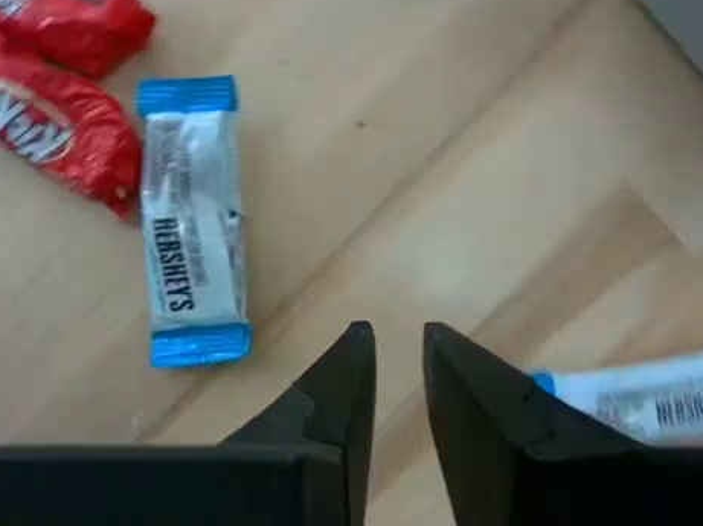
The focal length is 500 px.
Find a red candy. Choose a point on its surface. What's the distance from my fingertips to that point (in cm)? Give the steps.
Where the fingertips would meet: pixel (400, 342), depth ~ 11.0 cm
Red candy: pixel (43, 112), depth ~ 15.3 cm
Ahead = object depth - fingertip depth = 15.3 - 11.0 = 4.3 cm
Right of the fingertips ~ -10.7 cm
Down from the fingertips ~ -6.4 cm
Distance = sqrt(ahead**2 + right**2 + down**2) = sqrt(4.3**2 + (-10.7)**2 + (-6.4)**2) = 13.2 cm
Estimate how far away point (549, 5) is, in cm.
18.7
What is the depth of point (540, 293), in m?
0.18
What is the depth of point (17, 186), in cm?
16.5
